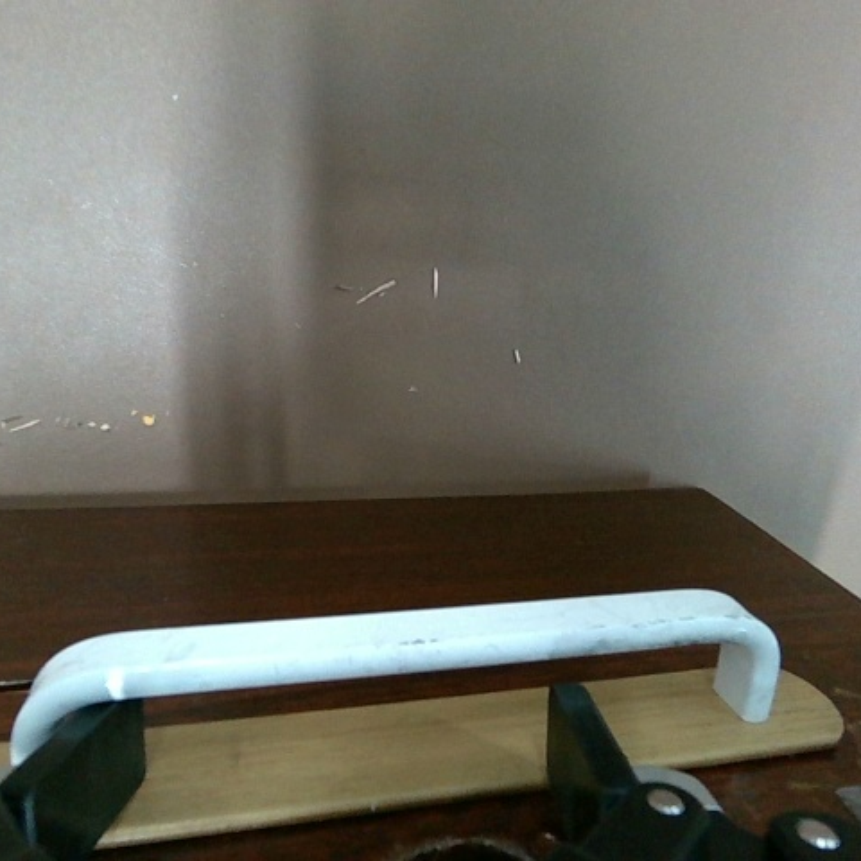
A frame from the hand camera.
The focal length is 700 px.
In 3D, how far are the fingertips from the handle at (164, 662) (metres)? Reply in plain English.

The gap from the gripper tips to the handle at (164, 662) is around 0.049 m.

